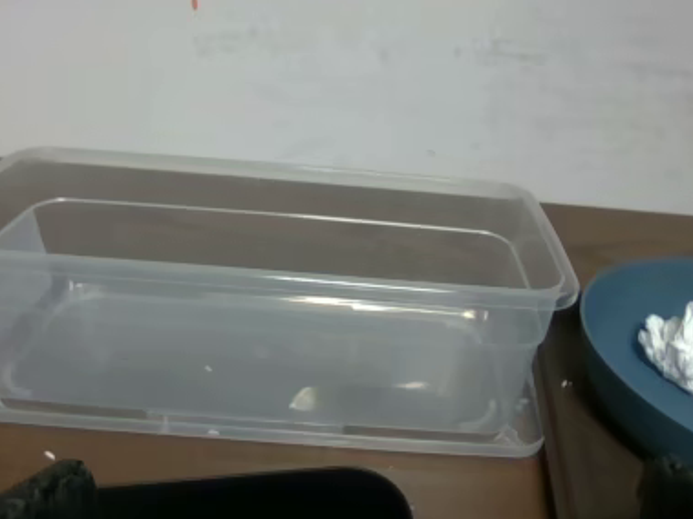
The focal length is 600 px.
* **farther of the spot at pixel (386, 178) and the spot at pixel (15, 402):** spot at pixel (386, 178)
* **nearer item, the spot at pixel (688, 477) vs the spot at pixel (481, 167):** spot at pixel (688, 477)
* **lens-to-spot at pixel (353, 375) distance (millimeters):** 305
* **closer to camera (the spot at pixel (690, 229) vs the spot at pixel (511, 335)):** spot at pixel (511, 335)
